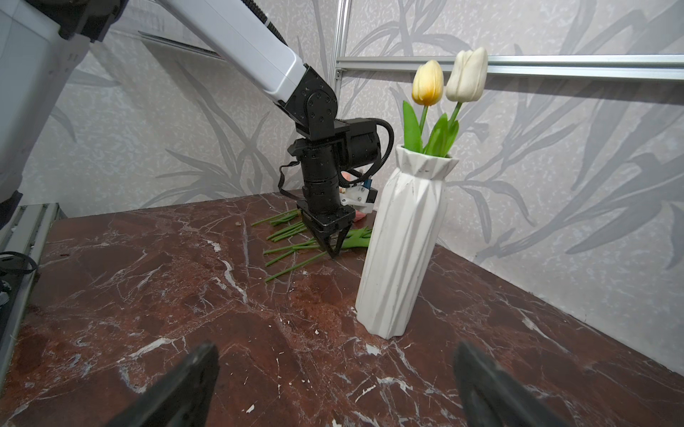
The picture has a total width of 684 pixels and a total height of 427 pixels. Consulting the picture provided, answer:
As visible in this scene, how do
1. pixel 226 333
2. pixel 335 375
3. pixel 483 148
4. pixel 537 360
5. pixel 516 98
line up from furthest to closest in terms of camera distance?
pixel 483 148 > pixel 516 98 > pixel 537 360 > pixel 226 333 > pixel 335 375

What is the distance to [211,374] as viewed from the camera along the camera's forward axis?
9.0 cm

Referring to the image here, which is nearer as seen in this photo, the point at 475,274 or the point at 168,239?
the point at 168,239

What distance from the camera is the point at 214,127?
2.206 feet

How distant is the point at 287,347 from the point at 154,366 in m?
0.145

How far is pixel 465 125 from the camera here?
1.884ft

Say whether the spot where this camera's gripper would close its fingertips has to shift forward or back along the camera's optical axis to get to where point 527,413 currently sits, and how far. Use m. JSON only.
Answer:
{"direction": "back", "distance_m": 0.034}

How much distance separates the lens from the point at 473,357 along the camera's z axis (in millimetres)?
81

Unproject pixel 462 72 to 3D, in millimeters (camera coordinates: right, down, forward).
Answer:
(121, -125, 225)

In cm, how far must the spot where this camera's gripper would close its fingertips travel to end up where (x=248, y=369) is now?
23.6

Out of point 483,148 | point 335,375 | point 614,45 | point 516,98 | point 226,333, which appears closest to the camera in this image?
point 335,375

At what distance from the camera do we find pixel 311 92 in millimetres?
305

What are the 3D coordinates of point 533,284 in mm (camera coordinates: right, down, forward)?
(431, 140, 516)

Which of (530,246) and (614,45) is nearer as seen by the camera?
(614,45)

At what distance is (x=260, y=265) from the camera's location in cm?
44.3

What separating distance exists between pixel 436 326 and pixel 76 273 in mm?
558

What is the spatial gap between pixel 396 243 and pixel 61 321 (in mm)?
421

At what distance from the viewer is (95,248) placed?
42.1 cm

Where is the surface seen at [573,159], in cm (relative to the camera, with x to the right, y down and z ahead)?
(44.8, -9.7, 44.8)

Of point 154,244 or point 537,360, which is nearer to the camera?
point 537,360

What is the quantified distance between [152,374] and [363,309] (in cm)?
25.7

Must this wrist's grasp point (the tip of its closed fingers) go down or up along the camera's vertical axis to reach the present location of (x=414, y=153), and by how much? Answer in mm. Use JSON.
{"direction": "up", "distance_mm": 113}

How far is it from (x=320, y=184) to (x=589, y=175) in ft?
1.608

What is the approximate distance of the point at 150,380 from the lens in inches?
9.92

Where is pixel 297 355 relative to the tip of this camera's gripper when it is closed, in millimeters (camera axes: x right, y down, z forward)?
(-44, 114, 207)

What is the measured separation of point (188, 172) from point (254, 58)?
51.1cm

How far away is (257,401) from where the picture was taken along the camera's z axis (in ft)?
0.819
